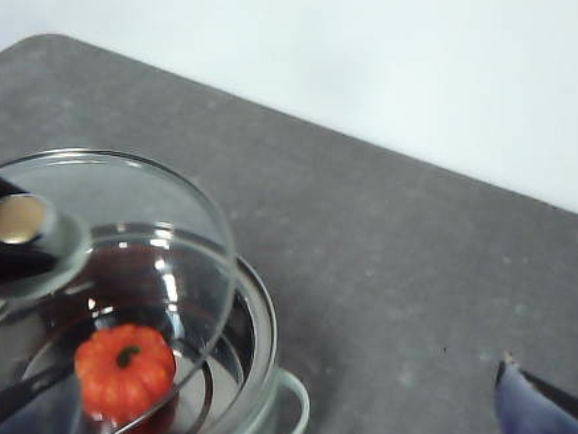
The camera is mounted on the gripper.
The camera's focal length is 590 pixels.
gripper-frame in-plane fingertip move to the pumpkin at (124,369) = Left by 4.9 inches; down by 6.7 inches
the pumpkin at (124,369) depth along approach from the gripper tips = 11.0 inches
